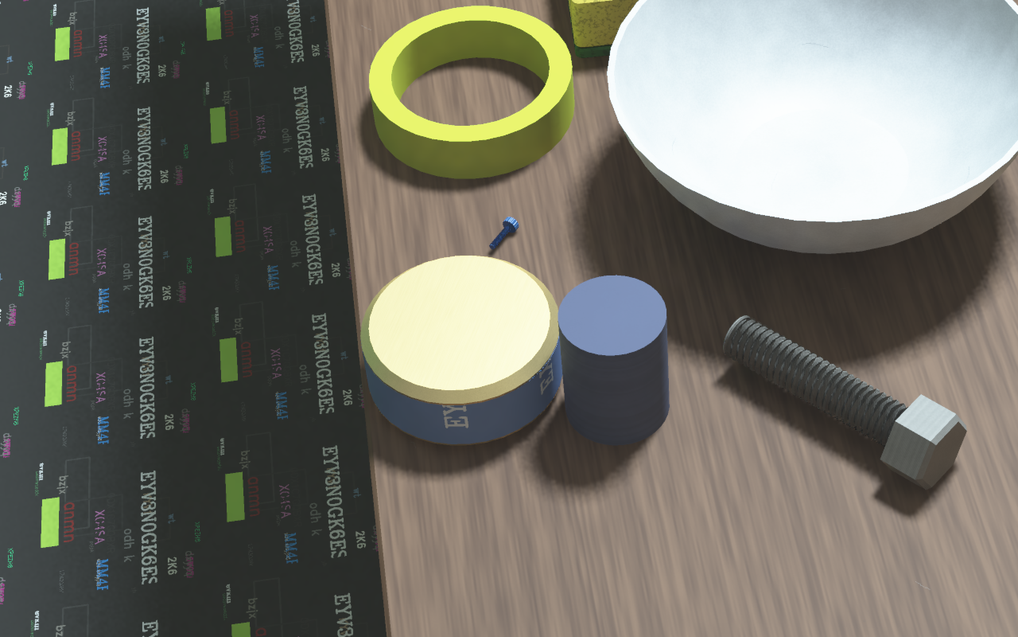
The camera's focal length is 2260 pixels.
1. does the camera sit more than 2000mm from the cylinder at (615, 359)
no
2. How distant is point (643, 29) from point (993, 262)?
191mm
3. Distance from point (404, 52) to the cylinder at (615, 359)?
255mm
